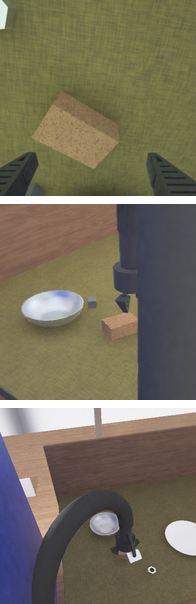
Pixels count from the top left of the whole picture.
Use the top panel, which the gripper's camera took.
<question>I'm trying to figure out if the point at (x=0, y=125) or the nut at (x=4, y=17) is closer to the camera. Which?</question>
<answer>The nut at (x=4, y=17).</answer>
<question>Compute the depth of the point at (x=113, y=50) in camera coordinates. Report lengths in centimetres.</question>
<answer>17.1 centimeters.</answer>
<question>the box at (x=77, y=131) further than 7.4 centimeters from cam</question>
<answer>Yes.</answer>
<question>From the camera, how far is the point at (x=15, y=129)? Report lengths in centimetres.</question>
<answer>22.4 centimeters.</answer>
